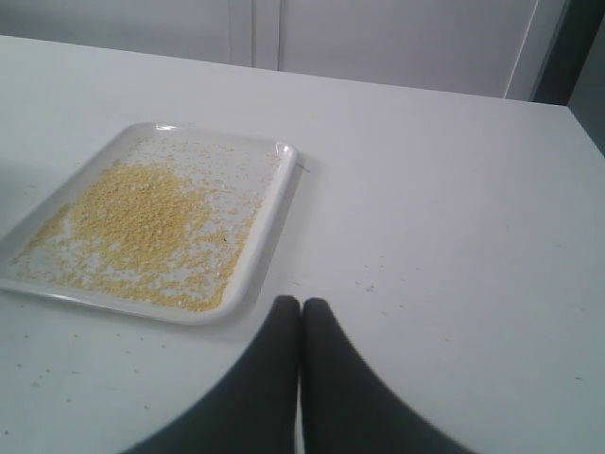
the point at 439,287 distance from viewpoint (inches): 14.1
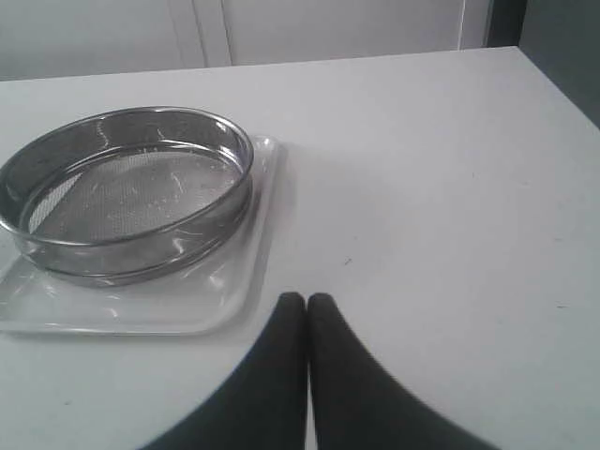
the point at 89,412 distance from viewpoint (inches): 10.5
